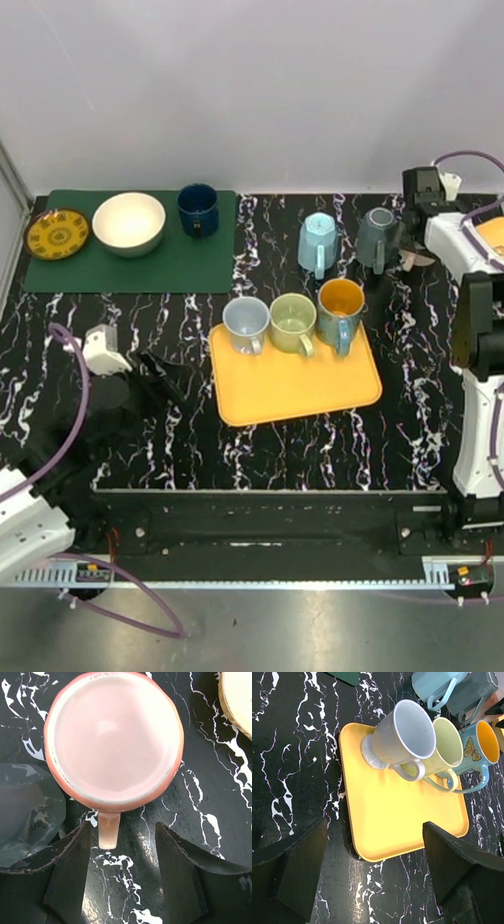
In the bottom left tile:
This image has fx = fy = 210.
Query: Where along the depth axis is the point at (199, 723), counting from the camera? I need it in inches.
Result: 7.9 inches
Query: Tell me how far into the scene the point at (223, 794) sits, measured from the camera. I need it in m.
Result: 0.212 meters
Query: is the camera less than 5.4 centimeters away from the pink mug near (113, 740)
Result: no
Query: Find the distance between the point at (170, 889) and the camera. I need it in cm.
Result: 10.0 centimeters
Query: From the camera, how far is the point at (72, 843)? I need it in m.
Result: 0.100 meters
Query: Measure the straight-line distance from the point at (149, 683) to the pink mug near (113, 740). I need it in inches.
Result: 1.4 inches
